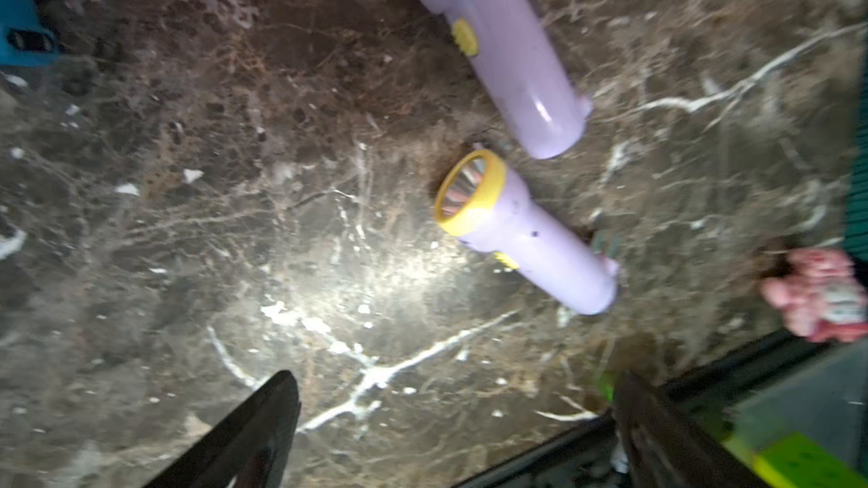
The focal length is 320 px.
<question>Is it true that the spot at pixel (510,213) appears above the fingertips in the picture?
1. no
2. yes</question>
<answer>2</answer>
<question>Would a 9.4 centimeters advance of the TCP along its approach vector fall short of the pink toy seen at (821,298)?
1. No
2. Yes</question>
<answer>2</answer>
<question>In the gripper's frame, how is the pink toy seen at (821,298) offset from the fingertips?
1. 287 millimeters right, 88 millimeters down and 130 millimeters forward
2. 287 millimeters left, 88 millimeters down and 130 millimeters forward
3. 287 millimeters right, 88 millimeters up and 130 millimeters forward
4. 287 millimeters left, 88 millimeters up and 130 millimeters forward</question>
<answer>1</answer>
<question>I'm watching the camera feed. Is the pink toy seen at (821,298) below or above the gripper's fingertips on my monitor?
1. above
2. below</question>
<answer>1</answer>
